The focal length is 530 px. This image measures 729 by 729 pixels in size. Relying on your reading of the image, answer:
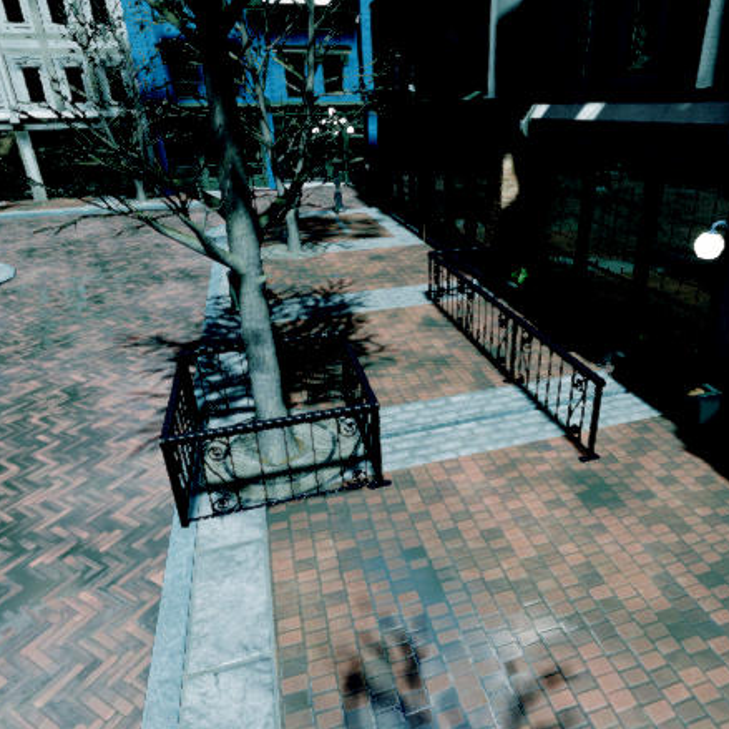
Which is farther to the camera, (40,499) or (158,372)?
(158,372)

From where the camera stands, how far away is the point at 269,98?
2543 centimetres

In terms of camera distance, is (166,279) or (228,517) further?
(166,279)

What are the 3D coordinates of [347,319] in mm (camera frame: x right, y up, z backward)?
(-276, 887, -10412)

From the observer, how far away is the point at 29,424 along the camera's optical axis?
25.8 feet

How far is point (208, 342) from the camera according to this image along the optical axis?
9665 mm

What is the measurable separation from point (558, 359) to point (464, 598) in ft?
16.1

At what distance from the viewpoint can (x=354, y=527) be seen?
17.6 feet

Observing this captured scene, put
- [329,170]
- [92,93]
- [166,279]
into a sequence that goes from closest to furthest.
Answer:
[166,279], [92,93], [329,170]

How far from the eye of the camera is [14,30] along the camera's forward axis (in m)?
23.3

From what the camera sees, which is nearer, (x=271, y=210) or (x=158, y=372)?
(x=271, y=210)

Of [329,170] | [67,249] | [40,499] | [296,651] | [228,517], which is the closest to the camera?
[296,651]

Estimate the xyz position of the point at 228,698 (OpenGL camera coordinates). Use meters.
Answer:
(-0.93, -2.33, -3.94)

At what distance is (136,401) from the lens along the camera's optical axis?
825 centimetres

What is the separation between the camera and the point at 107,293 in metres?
13.1

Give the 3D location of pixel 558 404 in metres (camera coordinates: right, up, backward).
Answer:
(2.46, -0.50, -6.49)

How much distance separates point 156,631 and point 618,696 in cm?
350

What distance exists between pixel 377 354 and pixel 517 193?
466cm

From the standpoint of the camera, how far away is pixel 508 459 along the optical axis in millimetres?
6114

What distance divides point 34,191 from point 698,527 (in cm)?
2930

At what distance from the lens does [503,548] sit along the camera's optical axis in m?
4.93

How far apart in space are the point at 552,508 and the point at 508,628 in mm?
1503

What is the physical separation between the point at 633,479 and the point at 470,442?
1864 millimetres
